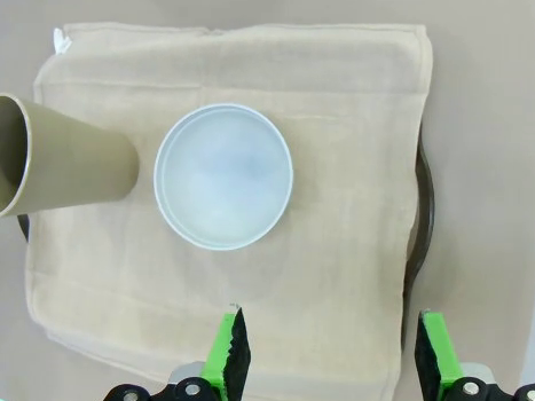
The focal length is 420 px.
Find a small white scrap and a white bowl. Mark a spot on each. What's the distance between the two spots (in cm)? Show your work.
Small white scrap: pixel (62, 42), depth ≈ 42.4 cm
White bowl: pixel (222, 178), depth ≈ 35.4 cm
Offset in the image plane ≈ 29.7 cm
Depth offset = 42.4 - 35.4 = 7.0 cm
Total distance = √(offset in the image plane² + depth offset²) = √(29.7² + 7.0²) = 30.5 cm
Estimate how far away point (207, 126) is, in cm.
35.3
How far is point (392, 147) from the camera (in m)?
0.349
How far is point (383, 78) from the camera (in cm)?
34.6
